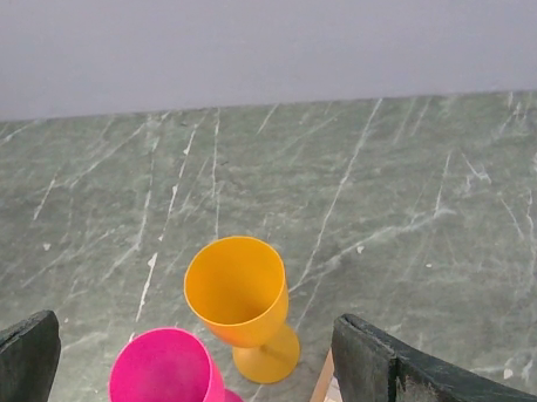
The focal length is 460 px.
Q: how far are the fingertips from the orange goblet seen at <236, 280> (centimeters)?

Around 28.1cm

Q: how far are the fingertips from the pink cup seen at <171, 397> (centimeters)?

Around 28.8cm

